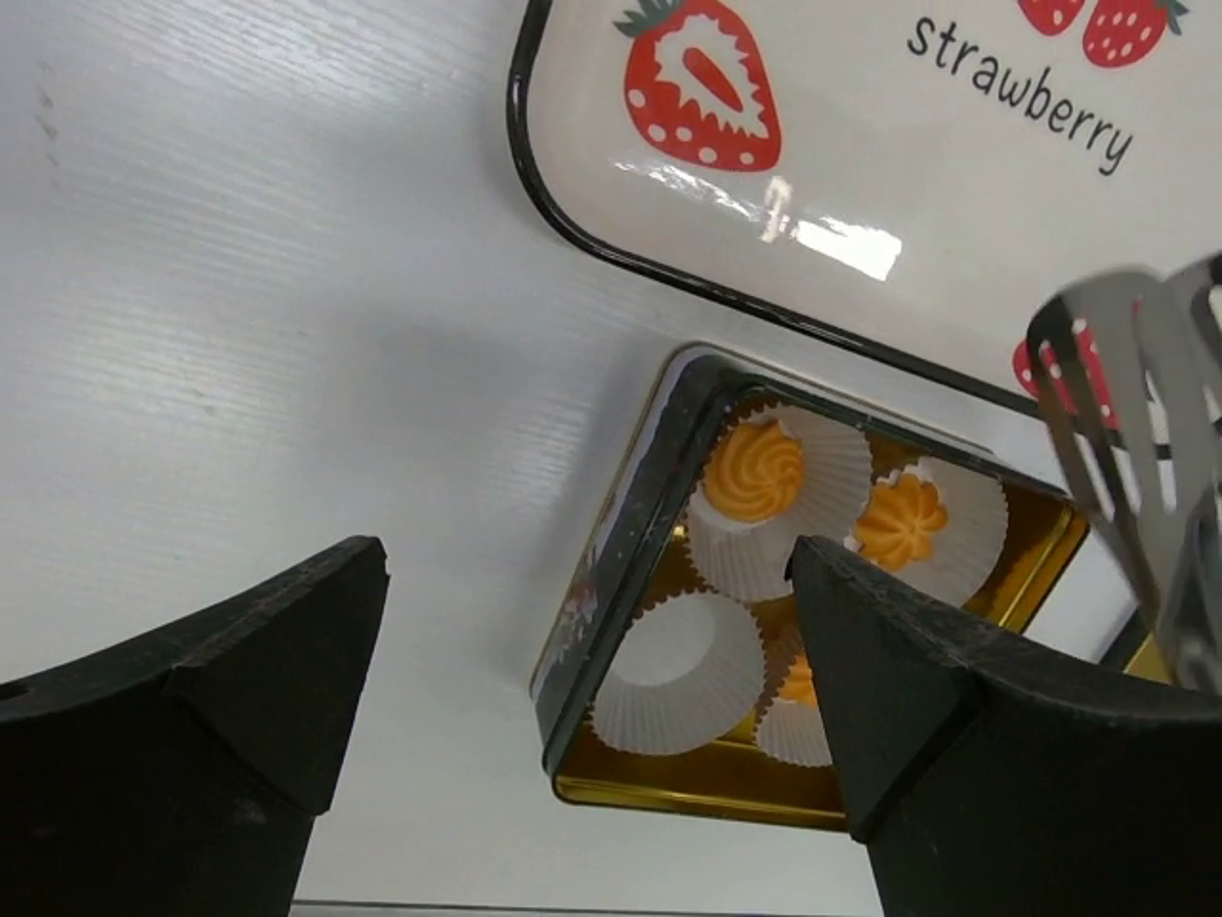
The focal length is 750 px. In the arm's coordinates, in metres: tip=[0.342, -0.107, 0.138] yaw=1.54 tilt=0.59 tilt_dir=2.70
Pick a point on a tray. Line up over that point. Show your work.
Tray: at (898, 174)
Spot straight below the gripper: (507, 394)
Error right in the picture ≈ 0.142 m
Error up in the picture ≈ 0.072 m
Picture right, in the arm's axes = (cos(yaw), sin(yaw)) = (cos(1.54), sin(1.54)) = (0.031, 1.000)
Picture up, in the arm's axes = (-sin(yaw), cos(yaw)) = (-1.000, 0.031)
Move = error right × picture right + error up × picture up = 0.142 × (0.031, 1.000) + 0.072 × (-1.000, 0.031) = (-0.068, 0.144) m
Goal = tip + move = (0.342, -0.107) + (-0.068, 0.144) = (0.274, 0.037) m
Distance to move = √((-0.068)² + 0.144²) = 0.159 m
Already lined up (within 0.02 m)? 0.159 ≥ 0.02, so no
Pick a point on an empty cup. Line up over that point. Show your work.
Empty cup: at (676, 658)
Spot straight below the gripper: (507, 394)
Error right in the picture ≈ 0.067 m
Error up in the picture ≈ -0.121 m
Picture right, in the arm's axes = (cos(yaw), sin(yaw)) = (cos(1.54), sin(1.54)) = (0.031, 1.000)
Picture up, in the arm's axes = (-sin(yaw), cos(yaw)) = (-1.000, 0.031)
Move = error right × picture right + error up × picture up = 0.067 × (0.031, 1.000) + (-0.121) × (-1.000, 0.031) = (0.123, 0.063) m
Goal = tip + move = (0.342, -0.107) + (0.123, 0.063) = (0.465, -0.044) m
Distance to move = √(0.123² + 0.063²) = 0.138 m
Already lined up (within 0.02 m)? 0.138 ≥ 0.02, so no
